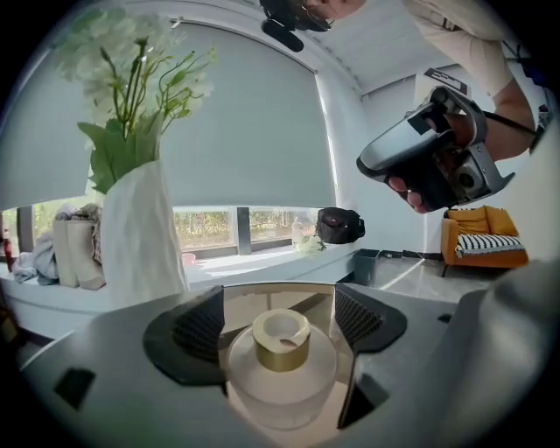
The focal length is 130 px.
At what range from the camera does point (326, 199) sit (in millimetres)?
1183

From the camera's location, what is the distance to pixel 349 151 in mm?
1146

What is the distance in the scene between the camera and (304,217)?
1267 millimetres

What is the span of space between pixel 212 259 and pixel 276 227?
1.791 ft

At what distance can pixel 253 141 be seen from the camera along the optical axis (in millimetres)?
770

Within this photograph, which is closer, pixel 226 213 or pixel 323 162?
pixel 226 213

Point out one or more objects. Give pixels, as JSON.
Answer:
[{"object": "small container", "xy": [282, 340]}]

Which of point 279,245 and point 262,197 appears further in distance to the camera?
point 279,245

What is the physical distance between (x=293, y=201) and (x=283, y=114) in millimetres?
749

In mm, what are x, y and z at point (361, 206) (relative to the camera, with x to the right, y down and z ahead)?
(816, -179, 1225)

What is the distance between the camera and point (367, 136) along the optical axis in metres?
1.54

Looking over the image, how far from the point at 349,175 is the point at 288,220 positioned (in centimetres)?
75.6

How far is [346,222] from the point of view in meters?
0.90

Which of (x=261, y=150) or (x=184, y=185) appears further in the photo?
(x=261, y=150)

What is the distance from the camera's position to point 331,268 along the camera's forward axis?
883mm

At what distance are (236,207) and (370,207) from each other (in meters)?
1.48

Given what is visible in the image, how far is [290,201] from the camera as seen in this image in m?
0.93

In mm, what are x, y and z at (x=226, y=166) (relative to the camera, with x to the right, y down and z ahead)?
(-314, -322, 681)
